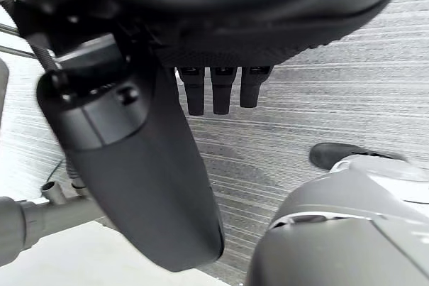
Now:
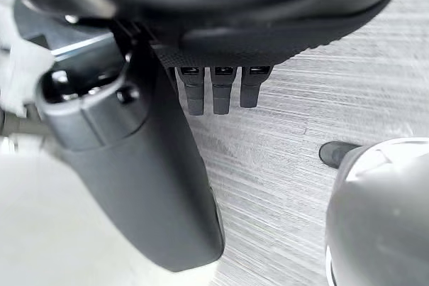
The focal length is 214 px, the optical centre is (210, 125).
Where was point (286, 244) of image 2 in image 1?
hidden
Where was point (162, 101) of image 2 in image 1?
on the gripper
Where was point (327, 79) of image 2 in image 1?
[369, 85]
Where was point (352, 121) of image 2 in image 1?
[405, 128]
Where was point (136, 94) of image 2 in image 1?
on the gripper
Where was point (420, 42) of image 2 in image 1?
out of view
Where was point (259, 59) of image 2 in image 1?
on the gripper
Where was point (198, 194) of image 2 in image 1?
on the gripper
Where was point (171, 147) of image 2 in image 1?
on the gripper
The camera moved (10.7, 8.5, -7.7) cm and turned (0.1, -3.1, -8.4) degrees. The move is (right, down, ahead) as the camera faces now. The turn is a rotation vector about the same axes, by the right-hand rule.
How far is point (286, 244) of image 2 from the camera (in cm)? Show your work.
Match in image 1: hidden, so can't triangulate
Depth by eye ≈ 57.2 cm
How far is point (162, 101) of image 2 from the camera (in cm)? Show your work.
Match in image 1: it moves with the camera, so can't triangulate
Depth by eye ≈ 5.4 cm
